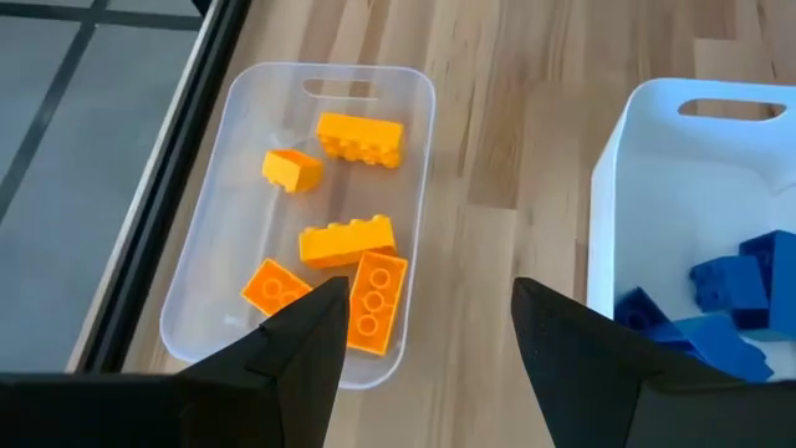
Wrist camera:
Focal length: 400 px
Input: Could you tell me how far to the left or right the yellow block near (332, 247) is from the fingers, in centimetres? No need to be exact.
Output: left by 6 centimetres
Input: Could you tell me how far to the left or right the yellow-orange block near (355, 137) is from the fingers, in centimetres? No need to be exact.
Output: left by 5 centimetres
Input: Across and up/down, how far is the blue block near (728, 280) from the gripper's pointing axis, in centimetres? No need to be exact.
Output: right by 19 centimetres, down by 6 centimetres
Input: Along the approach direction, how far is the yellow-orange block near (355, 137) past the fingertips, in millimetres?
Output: approx. 212 millimetres
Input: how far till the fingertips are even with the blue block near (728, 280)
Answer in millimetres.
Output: approx. 120 millimetres
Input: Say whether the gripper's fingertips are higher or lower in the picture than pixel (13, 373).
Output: higher
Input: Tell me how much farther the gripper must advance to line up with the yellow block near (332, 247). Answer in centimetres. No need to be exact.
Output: approx. 16 centimetres
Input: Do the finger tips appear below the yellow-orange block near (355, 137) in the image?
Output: yes
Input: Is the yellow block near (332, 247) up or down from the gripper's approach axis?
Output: down
